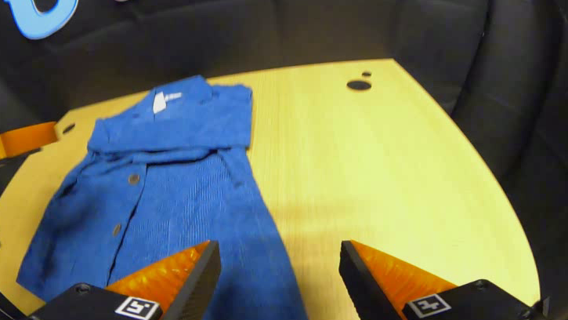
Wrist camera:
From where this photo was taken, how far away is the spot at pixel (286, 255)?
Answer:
The spot at pixel (286, 255) sits about 255 mm away.
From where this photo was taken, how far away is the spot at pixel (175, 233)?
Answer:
The spot at pixel (175, 233) sits about 285 mm away.
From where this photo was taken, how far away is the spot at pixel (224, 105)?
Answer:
The spot at pixel (224, 105) sits about 507 mm away.
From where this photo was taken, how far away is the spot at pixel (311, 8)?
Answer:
The spot at pixel (311, 8) sits about 490 mm away.
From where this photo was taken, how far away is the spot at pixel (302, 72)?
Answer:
The spot at pixel (302, 72) sits about 606 mm away.
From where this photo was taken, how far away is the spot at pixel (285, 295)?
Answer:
The spot at pixel (285, 295) sits about 221 mm away.
